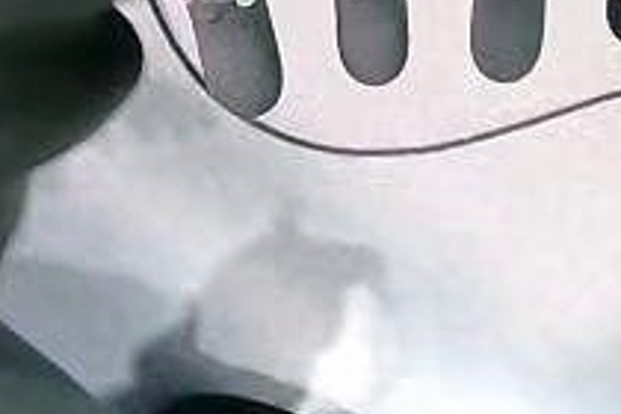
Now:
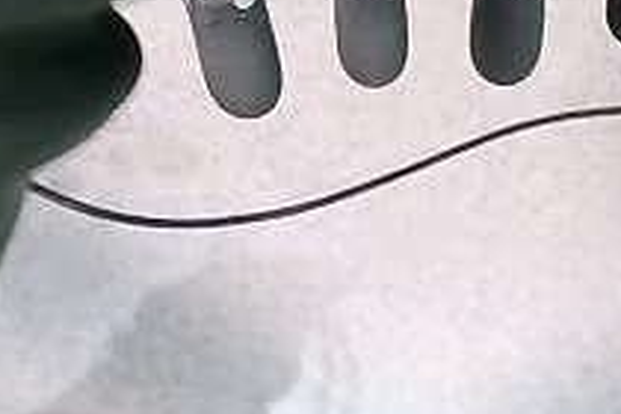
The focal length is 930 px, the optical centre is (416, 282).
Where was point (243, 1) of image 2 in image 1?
on the gripper
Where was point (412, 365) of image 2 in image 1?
[522, 281]
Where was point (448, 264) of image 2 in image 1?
[558, 201]
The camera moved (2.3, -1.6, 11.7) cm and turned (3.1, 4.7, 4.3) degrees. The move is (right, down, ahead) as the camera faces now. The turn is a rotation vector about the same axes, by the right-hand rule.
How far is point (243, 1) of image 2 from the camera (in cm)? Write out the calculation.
Match in image 1: it moves with the camera, so can't triangulate
Depth ≈ 16.4 cm
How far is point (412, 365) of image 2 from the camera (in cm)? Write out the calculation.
Match in image 1: (522, 281)
Lens distortion: small
Without the rotation = (522, 281) rotated by (-3.1, -4.7, -4.3) degrees = (447, 326)
Shift in y = 326 − 365 = -39 px
Pixels from centre = 326 − 282 = 44 px
Depth = (focal length × move down − pixels from centre × move ahead) / shift = (930 × (-1.6) − 44 × 11.7) / (-39) = (-1488 − 514.8) / (-39) = -2002.8 / (-39) = 51.4 cm
